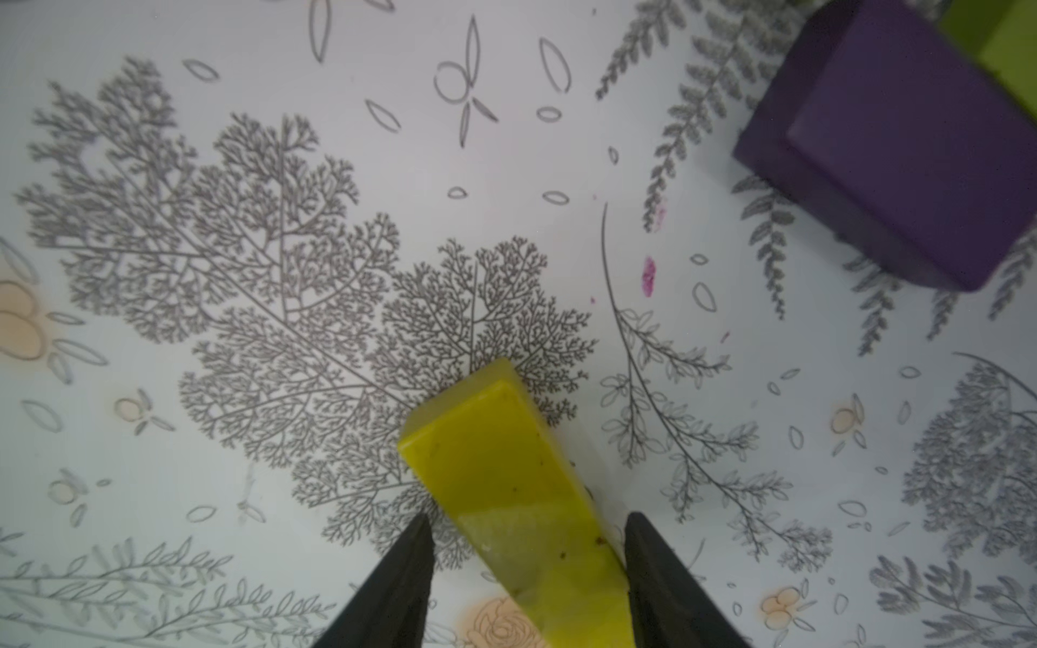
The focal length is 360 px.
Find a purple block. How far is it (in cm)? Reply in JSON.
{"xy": [887, 136], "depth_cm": 6.9}
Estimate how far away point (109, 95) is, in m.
0.067
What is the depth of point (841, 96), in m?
0.066
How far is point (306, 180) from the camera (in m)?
0.074
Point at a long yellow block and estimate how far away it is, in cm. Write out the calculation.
Pixel: (480, 451)
Edge pixels: (479, 553), (586, 491)
Size in the image = √((586 − 479)² + (553 − 491)²) = 124 px
Real size ≈ 2.9 cm
Distance from the camera = focal length × real size / size in the image = 360 × 2.9 / 124 = 8.4 cm
